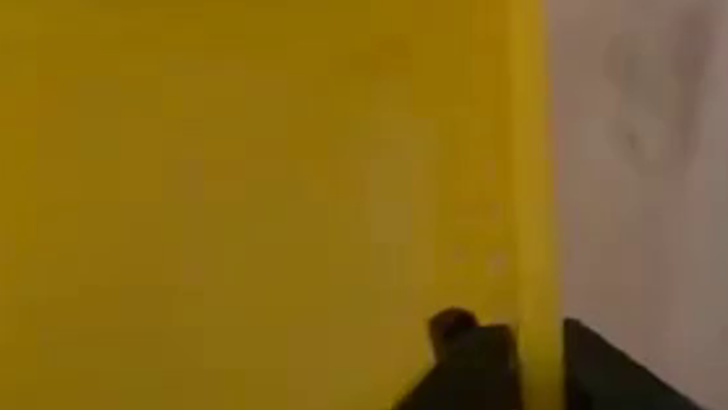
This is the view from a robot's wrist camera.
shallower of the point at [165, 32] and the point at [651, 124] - the point at [651, 124]
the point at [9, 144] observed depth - 7 in
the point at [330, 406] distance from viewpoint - 6 in
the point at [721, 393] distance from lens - 6 in
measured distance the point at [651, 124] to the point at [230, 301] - 4 in
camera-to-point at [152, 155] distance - 7 in
